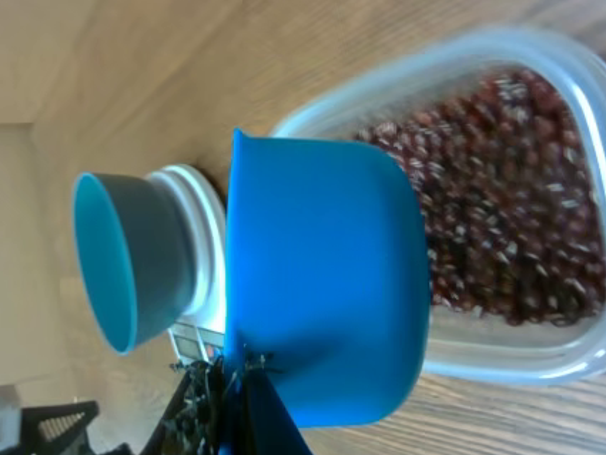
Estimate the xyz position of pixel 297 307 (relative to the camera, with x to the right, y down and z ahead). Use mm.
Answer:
(-2, 18, 103)

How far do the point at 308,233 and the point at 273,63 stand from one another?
0.26m

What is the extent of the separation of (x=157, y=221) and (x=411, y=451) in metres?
0.24

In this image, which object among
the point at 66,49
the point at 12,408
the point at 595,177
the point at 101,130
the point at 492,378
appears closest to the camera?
the point at 595,177

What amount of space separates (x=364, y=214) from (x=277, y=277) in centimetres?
2.6

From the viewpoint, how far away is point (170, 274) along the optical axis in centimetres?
36.9

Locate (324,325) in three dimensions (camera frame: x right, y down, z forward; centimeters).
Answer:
(0.4, 2.2, 10.4)

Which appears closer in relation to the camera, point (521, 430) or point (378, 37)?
point (521, 430)

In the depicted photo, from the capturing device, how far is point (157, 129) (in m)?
0.50

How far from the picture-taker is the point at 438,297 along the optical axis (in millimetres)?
219

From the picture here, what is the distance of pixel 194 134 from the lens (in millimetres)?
439

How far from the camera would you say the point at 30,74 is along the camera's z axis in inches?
30.55

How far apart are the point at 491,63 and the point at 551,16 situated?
72mm

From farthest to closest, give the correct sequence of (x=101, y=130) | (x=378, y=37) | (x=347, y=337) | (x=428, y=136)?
(x=101, y=130), (x=378, y=37), (x=428, y=136), (x=347, y=337)

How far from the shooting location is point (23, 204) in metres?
1.06

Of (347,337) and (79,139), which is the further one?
(79,139)

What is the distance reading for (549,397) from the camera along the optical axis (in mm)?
229

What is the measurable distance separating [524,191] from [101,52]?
595 millimetres

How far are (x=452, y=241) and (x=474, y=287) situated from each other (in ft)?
0.07

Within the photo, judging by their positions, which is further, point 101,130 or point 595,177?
point 101,130

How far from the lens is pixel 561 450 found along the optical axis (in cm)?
22.9

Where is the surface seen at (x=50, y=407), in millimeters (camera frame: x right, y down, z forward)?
(-256, 183, 441)

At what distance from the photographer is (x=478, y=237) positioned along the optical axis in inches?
7.79
